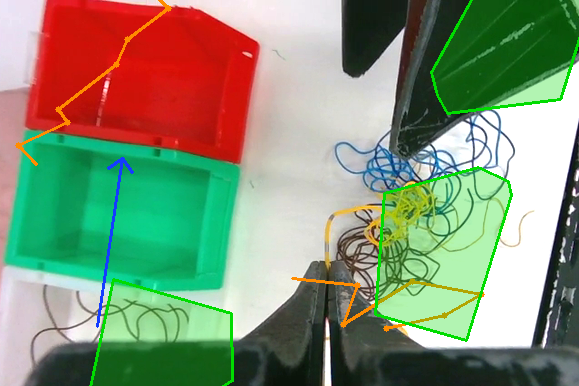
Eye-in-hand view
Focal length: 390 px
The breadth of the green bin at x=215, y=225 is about 11.9 cm.
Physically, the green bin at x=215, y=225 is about 18.4 cm in length.
